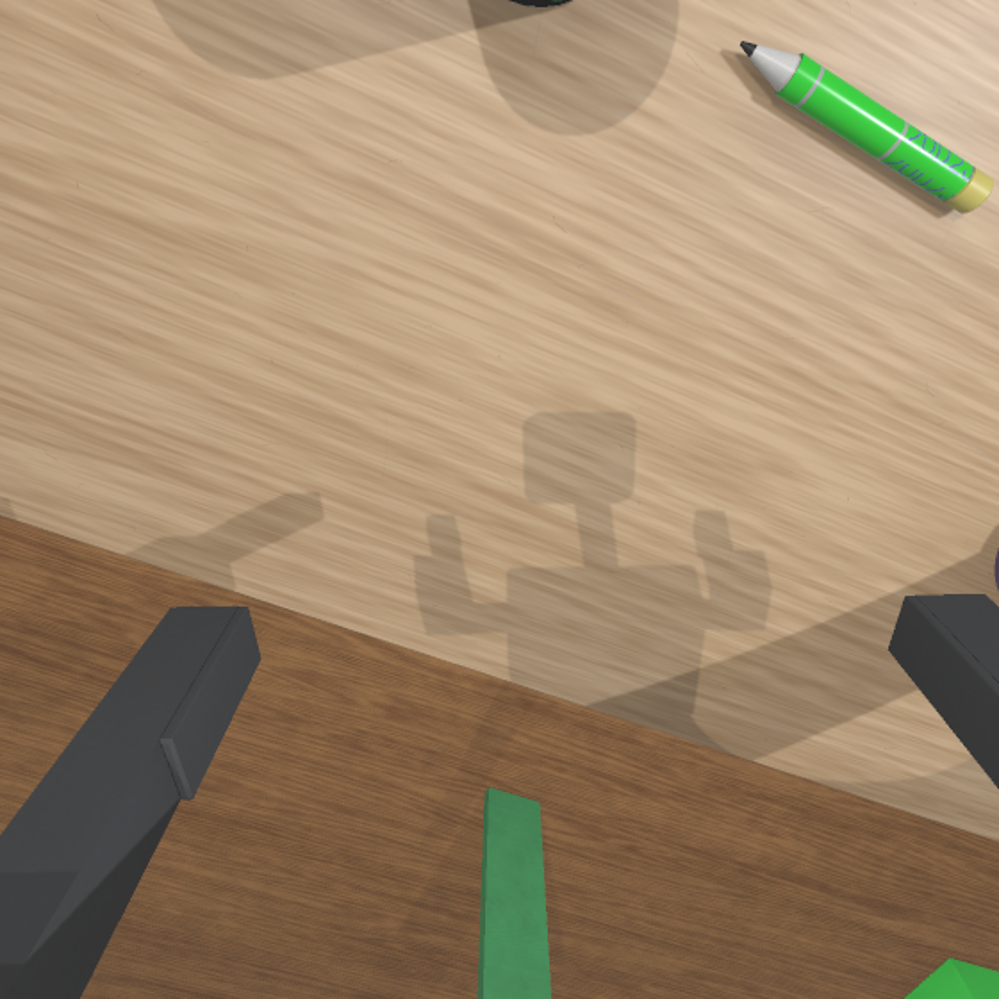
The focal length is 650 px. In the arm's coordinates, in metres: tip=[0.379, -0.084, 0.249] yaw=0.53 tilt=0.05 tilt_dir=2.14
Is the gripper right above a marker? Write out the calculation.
Marker: at (871, 127)
Spot straight below the gripper: (530, 363)
Offset right in the picture ≈ 0.119 m
Offset up in the picture ≈ 0.084 m
Picture right, in the arm's axes = (cos(yaw), sin(yaw)) = (cos(0.53), sin(0.53)) = (0.863, 0.506)
Picture up, in the arm's axes = (-sin(yaw), cos(yaw)) = (-0.506, 0.863)
Move = offset right · picture right + offset up · picture up = 0.119 · (0.863, 0.506) + 0.084 · (-0.506, 0.863) = (0.060, 0.133) m
Target = tip + move = (0.379, -0.084) + (0.060, 0.133) = (0.439, 0.049) m
Distance to move = √(0.060² + 0.133²) = 0.146 m
Lined up (within 0.02 m)? 0.146 ≥ 0.02, so no
